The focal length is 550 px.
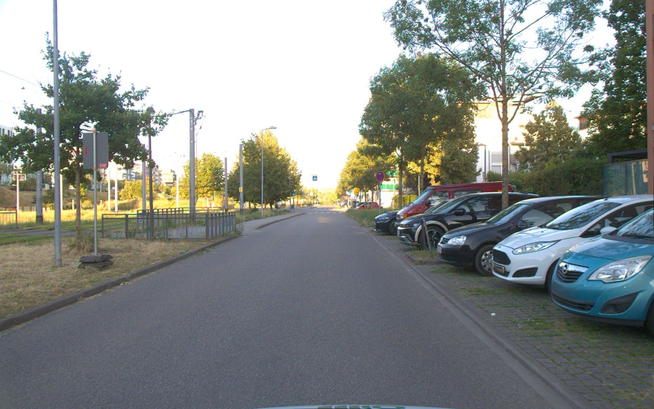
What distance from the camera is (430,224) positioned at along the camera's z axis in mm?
16082

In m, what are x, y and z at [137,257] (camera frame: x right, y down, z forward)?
(-5.04, 1.40, 14.26)

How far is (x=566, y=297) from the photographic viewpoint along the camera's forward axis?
649 centimetres

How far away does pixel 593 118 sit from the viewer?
25371mm

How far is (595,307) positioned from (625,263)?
56 centimetres

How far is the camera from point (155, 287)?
10.1m

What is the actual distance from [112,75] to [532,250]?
40.8ft

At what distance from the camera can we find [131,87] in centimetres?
1497

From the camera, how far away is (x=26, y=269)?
11.4 meters

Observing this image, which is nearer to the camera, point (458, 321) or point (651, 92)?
point (458, 321)

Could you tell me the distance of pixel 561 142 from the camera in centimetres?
6355

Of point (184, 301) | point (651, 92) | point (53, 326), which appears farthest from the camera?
point (651, 92)

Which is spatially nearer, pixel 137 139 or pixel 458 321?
pixel 458 321

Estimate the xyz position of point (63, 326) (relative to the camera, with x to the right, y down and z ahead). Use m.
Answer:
(-3.44, 1.52, 7.04)

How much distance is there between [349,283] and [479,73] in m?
6.37

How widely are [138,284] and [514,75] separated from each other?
968 centimetres

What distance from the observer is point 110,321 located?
7188 millimetres

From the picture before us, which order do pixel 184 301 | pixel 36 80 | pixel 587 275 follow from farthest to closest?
pixel 36 80, pixel 184 301, pixel 587 275

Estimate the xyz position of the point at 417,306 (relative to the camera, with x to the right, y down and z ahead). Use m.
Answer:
(1.23, 1.46, 7.99)

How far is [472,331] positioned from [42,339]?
5.04 meters

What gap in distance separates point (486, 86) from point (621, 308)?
27.6 ft

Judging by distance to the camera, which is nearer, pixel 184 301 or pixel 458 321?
pixel 458 321

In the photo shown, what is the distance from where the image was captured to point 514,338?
6.05 metres
